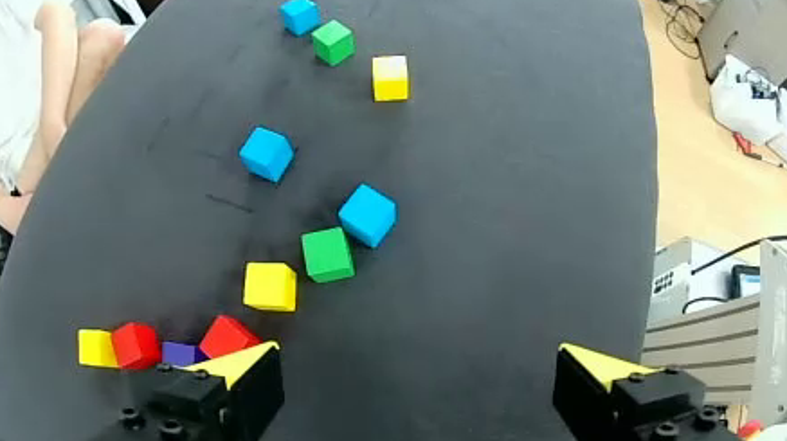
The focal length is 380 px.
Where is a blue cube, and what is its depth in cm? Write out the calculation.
Location: (370, 213)
Edge pixels: (348, 200), (387, 229)
Size in the image = √((387 − 348)² + (229 − 200)²) = 49 px
Actual size ≈ 3.5 cm
Depth = focal length × actual size / size in the image = 380 × 3.5 / 49 = 27.1 cm
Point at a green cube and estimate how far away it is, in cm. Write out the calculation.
Location: (325, 247)
Edge pixels: (322, 231), (332, 279)
Size in the image = √((332 − 322)² + (279 − 231)²) = 49 px
Actual size ≈ 3.4 cm
Depth = focal length × actual size / size in the image = 380 × 3.4 / 49 = 26.4 cm
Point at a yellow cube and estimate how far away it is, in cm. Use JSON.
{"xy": [269, 283], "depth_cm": 24.5}
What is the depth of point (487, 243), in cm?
29.3
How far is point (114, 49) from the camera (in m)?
0.534
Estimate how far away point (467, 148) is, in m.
0.325
